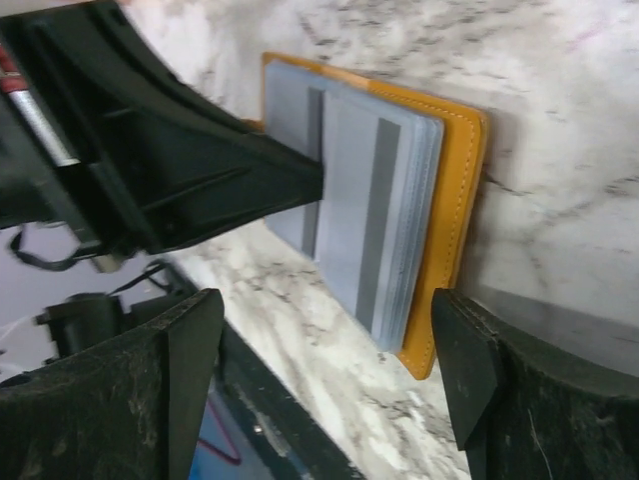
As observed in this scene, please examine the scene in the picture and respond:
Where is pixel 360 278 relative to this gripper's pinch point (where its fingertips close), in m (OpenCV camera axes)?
(0.014, -0.003, 0.032)

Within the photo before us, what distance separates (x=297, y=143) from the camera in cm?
20.9

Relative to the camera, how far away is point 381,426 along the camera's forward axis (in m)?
0.224

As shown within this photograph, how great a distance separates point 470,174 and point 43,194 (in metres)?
0.160

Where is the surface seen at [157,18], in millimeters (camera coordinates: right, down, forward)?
(-146, -200, 399)

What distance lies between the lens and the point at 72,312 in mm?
445

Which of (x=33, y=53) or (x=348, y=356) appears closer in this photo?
(x=33, y=53)

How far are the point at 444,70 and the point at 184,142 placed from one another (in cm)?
10.8

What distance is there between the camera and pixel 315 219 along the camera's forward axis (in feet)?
0.683

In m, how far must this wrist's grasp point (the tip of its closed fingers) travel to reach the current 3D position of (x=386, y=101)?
0.071

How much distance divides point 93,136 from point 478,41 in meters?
0.143

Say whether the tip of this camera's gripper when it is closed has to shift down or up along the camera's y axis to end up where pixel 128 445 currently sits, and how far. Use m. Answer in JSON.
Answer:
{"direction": "down", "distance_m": 0.020}

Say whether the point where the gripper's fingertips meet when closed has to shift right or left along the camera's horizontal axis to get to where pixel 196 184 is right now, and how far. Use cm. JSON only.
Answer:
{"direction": "left", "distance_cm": 5.6}

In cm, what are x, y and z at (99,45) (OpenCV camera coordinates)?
(-8.3, -7.3, 16.8)

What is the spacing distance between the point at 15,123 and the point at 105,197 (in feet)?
0.133

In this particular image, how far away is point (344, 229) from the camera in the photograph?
0.608 feet

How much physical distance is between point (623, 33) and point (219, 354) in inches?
17.57

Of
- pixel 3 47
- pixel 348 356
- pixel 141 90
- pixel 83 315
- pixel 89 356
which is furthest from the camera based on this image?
pixel 83 315

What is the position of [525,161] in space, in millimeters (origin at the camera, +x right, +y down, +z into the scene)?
(61, -23, 124)

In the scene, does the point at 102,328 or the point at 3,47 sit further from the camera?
the point at 102,328

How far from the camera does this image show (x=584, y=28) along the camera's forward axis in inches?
4.03

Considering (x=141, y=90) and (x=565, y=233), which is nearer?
(x=565, y=233)

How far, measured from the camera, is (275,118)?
0.224 metres

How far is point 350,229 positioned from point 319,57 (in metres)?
0.083

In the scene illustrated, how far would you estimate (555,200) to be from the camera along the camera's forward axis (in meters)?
0.118

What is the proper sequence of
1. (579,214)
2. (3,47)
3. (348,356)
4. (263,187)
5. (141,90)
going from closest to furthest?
(579,214) → (3,47) → (141,90) → (263,187) → (348,356)

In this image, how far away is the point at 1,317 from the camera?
27.14 inches
